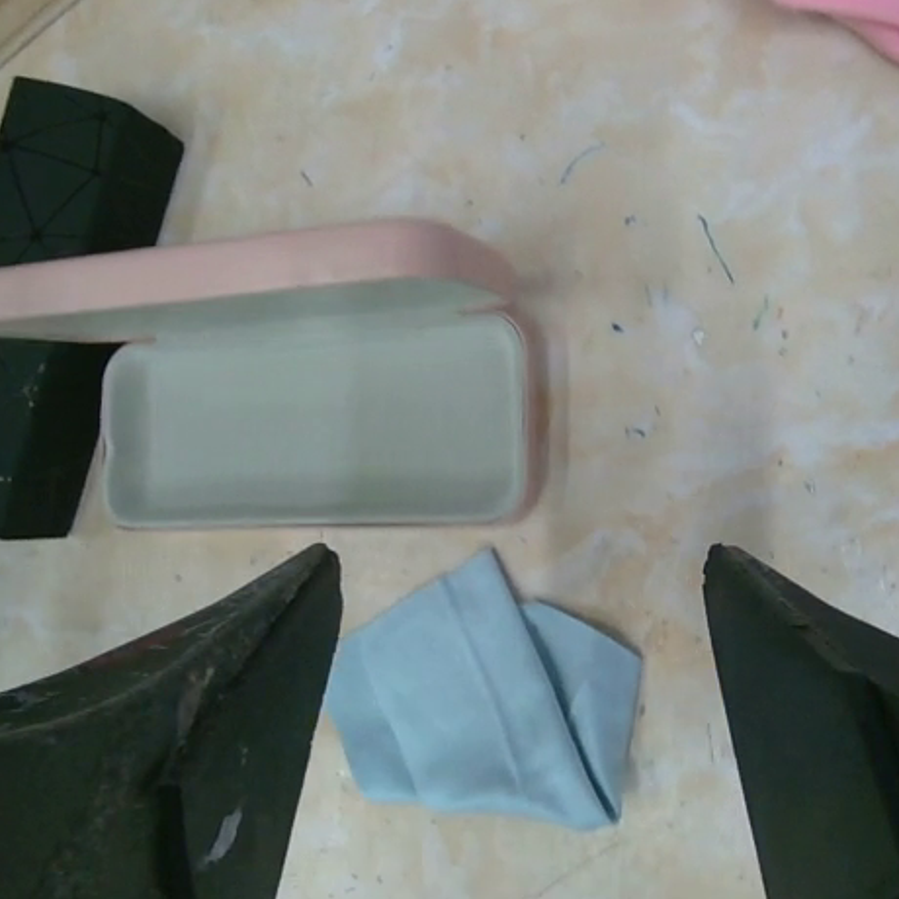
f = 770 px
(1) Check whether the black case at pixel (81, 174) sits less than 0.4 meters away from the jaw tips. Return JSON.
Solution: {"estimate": true}
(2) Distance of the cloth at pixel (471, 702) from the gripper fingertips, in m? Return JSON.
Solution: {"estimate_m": 0.113}
